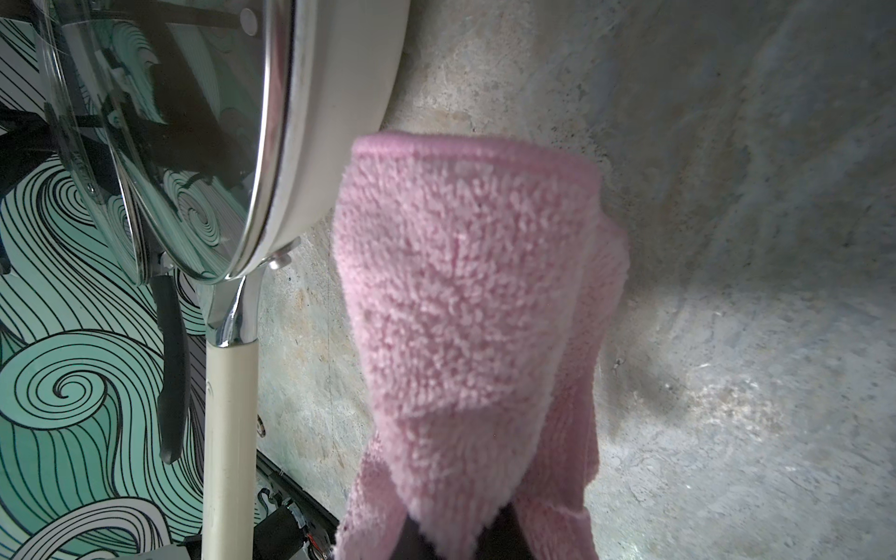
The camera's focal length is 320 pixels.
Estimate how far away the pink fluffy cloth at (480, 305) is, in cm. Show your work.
Real span ≈ 7.2 cm
Opposite edges: (480, 138), (480, 532)
Span in pixels = 532 − 138 = 394 px
Distance = focal length × real span ÷ span in pixels = 320 × 7.2 ÷ 394 = 5.8 cm
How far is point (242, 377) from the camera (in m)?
0.19
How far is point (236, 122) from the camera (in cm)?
9.9
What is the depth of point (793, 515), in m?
0.11
